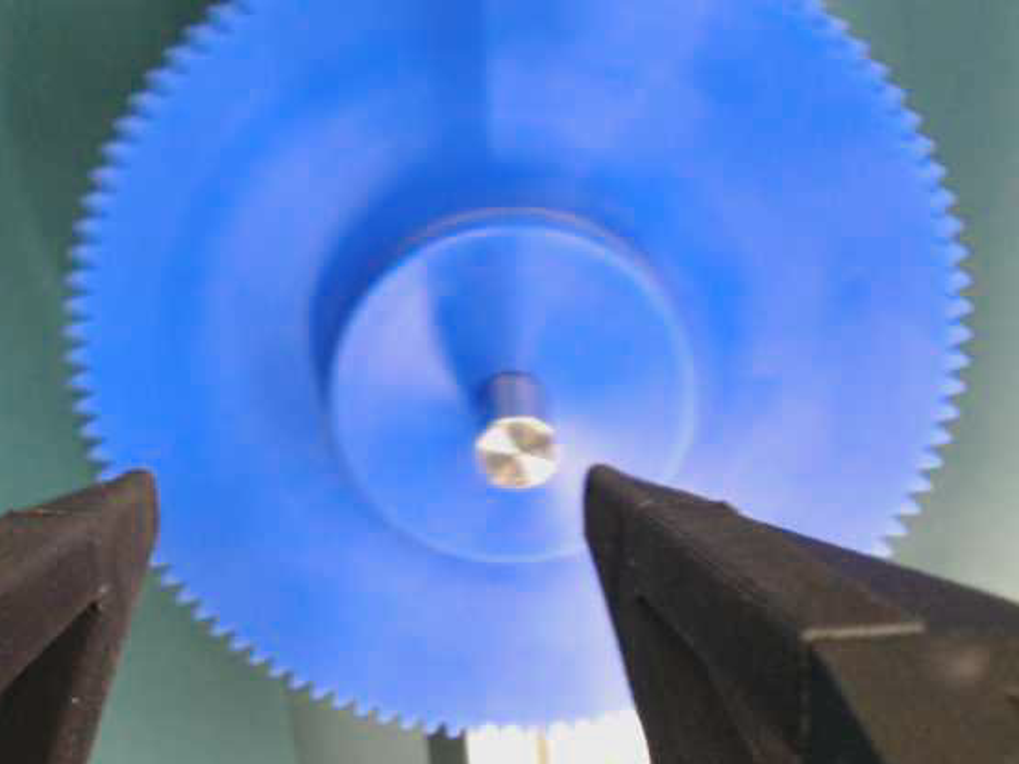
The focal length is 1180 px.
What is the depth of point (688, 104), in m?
0.179
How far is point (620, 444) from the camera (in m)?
0.195
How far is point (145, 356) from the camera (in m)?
0.200
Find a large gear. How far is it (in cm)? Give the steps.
Location: (668, 213)
Endpoints: (76, 365), (962, 365)
Apparent size = 962 - 76 = 886 px
Real size ≈ 15.0 cm
Depth = focal length · real size / apparent size = 1180 · 15.0 / 886 = 20.0 cm
